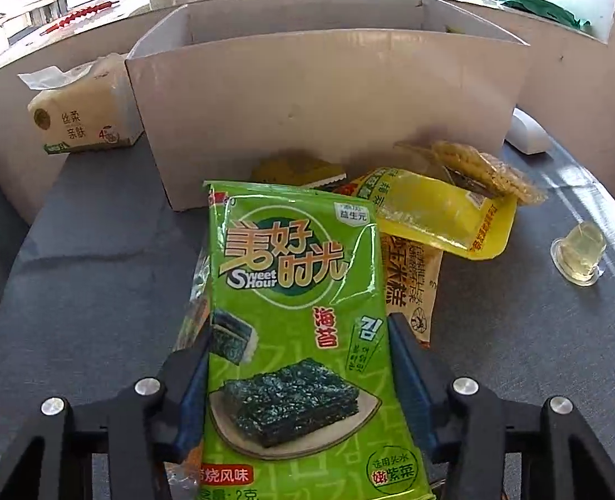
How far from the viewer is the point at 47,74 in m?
0.252

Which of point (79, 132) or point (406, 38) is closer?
point (406, 38)

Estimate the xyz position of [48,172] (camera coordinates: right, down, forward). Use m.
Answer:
(-0.416, -0.118, 0.424)

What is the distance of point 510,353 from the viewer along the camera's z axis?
0.542 feet

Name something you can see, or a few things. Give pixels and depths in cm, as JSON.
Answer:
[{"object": "box", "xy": [330, 102], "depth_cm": 19.9}]

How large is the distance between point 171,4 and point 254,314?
1.366ft

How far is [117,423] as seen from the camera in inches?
2.48

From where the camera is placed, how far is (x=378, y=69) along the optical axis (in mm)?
186

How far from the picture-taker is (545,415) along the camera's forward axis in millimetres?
63

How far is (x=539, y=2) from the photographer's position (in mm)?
382

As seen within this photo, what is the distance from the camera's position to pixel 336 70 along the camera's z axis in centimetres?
18.3

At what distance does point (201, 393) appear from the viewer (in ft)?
0.291

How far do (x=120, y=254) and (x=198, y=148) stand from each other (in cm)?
9.2

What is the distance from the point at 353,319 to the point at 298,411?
35 millimetres

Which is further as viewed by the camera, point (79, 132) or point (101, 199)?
point (79, 132)

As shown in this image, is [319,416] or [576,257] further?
[576,257]

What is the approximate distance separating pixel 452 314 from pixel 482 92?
16.3 centimetres

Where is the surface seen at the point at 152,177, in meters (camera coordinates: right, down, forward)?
(-0.134, -0.062, 0.271)
